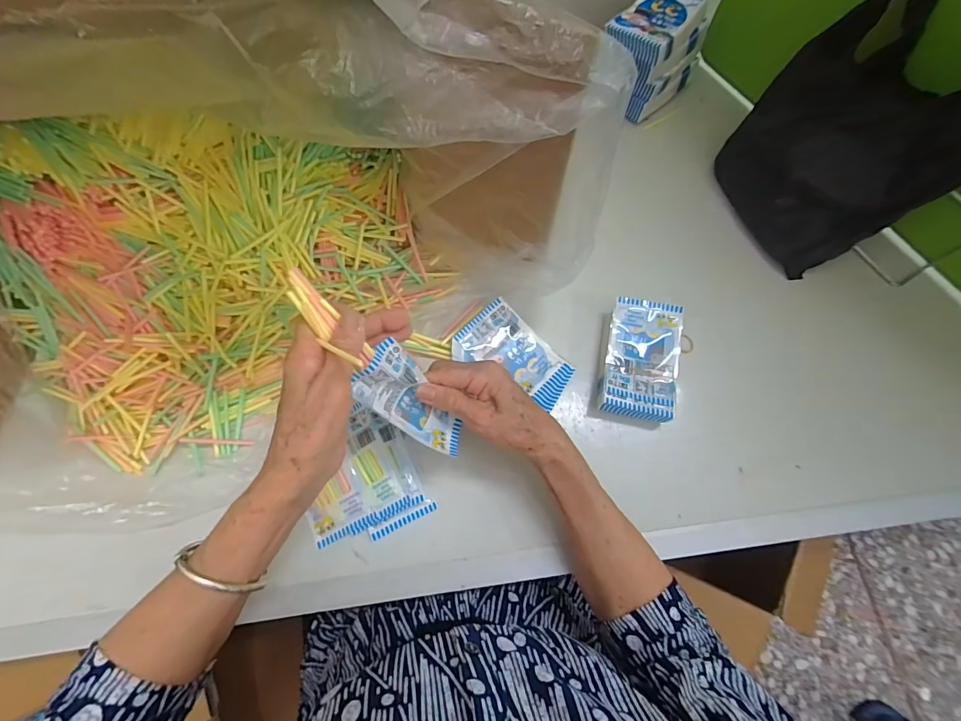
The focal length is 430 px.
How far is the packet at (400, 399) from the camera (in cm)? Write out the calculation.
Endpoints: (355, 372), (455, 456)
Actual size ~ 10.4 cm
Apparent size = sqrt((455 - 355)**2 + (456 - 372)**2) = 131 px
Depth = focal length * actual size / apparent size = 430 * 10.4 / 131 = 34.1 cm
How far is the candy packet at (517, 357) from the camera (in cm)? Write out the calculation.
Endpoints: (465, 324), (567, 384)
Actual size ~ 12.0 cm
Apparent size = sqrt((567 - 465)**2 + (384 - 324)**2) = 118 px
Depth = focal length * actual size / apparent size = 430 * 12.0 / 118 = 43.7 cm
